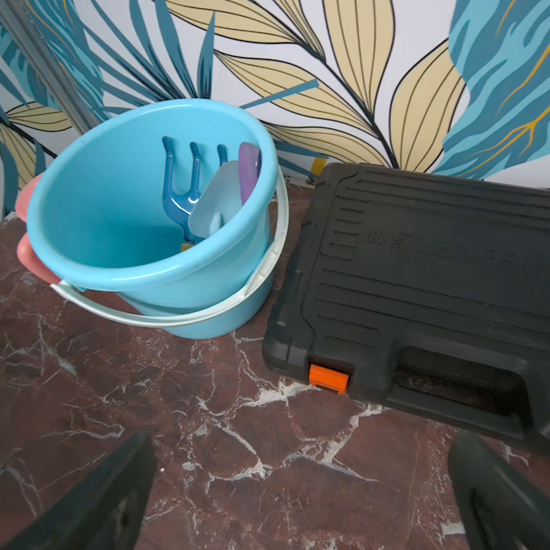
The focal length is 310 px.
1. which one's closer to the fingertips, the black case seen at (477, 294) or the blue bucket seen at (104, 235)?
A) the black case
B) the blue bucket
A
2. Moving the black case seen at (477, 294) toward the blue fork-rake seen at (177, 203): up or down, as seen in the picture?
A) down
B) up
B
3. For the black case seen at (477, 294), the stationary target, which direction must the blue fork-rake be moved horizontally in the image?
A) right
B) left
A
